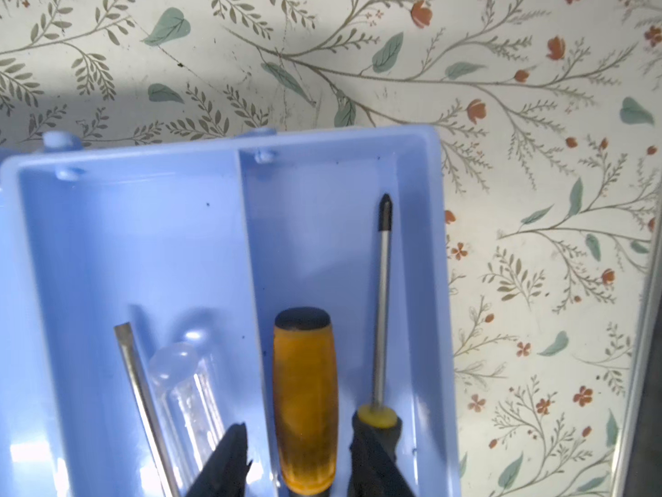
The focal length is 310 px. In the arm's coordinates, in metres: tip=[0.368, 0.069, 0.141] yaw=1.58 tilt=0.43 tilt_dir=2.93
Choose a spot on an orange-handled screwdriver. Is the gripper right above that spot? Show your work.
Orange-handled screwdriver: at (306, 397)
Going straight down, the gripper lands at: (298, 441)
Gap right in the image ≈ 0.002 m
Gap up in the image ≈ 0.013 m
Image right, in the arm's axes = (cos(yaw), sin(yaw)) = (cos(1.58), sin(1.58)) = (-0.009, 1.000)
Image up, in the arm's axes = (-sin(yaw), cos(yaw)) = (-1.000, -0.009)
Move = gap right × image right + gap up × image up = 0.002 × (-0.009, 1.000) + 0.013 × (-1.000, -0.009) = (-0.013, 0.002) m
New position = tip + move = (0.368, 0.069) + (-0.013, 0.002) = (0.355, 0.071) m
Length of the move = √((-0.013)² + 0.002²) = 0.013 m
Lined up (within 0.02 m)? 0.013 < 0.02, so yes
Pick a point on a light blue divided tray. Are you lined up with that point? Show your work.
Light blue divided tray: at (187, 237)
Going straight down, the gripper lands at: (298, 441)
Gap right in the image ≈ -0.036 m
Gap up in the image ≈ 0.059 m
Image right, in the arm's axes = (cos(yaw), sin(yaw)) = (cos(1.58), sin(1.58)) = (-0.009, 1.000)
Image up, in the arm's axes = (-sin(yaw), cos(yaw)) = (-1.000, -0.009)
Move = gap right × image right + gap up × image up = -0.036 × (-0.009, 1.000) + 0.059 × (-1.000, -0.009) = (-0.059, -0.037) m
New position = tip + move = (0.368, 0.069) + (-0.059, -0.037) = (0.309, 0.032) m
Length of the move = √((-0.059)² + (-0.037)²) = 0.070 m
Lined up (within 0.02 m)? 0.070 ≥ 0.02, so no
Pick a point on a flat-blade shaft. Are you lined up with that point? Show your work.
Flat-blade shaft: at (144, 402)
Going straight down, the gripper lands at: (298, 441)
Gap right in the image ≈ -0.051 m
Gap up in the image ≈ 0.006 m
Image right, in the arm's axes = (cos(yaw), sin(yaw)) = (cos(1.58), sin(1.58)) = (-0.009, 1.000)
Image up, in the arm's axes = (-sin(yaw), cos(yaw)) = (-1.000, -0.009)
Move = gap right × image right + gap up × image up = -0.051 × (-0.009, 1.000) + 0.006 × (-1.000, -0.009) = (-0.006, -0.051) m
New position = tip + move = (0.368, 0.069) + (-0.006, -0.051) = (0.362, 0.018) m
Length of the move = √((-0.006)² + (-0.051)²) = 0.051 m
Lined up (within 0.02 m)? 0.051 ≥ 0.02, so no
